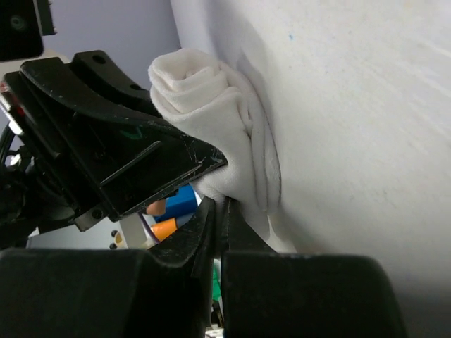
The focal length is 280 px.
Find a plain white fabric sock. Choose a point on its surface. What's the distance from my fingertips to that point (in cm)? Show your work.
Where the fingertips would meet: at (221, 202), depth ≈ 14.9 cm
Plain white fabric sock: at (202, 96), depth ≈ 11.1 cm
Ahead = object depth − fingertip depth = 11.1 − 14.9 = -3.8 cm
Right of the fingertips ≈ -0.6 cm
Down from the fingertips ≈ -4.7 cm
Total distance = √(ahead² + right² + down²) = √((-3.8)² + (-0.6)² + (-4.7)²) = 6.1 cm
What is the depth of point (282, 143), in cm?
9.9
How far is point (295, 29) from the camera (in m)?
0.064
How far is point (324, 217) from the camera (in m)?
0.080
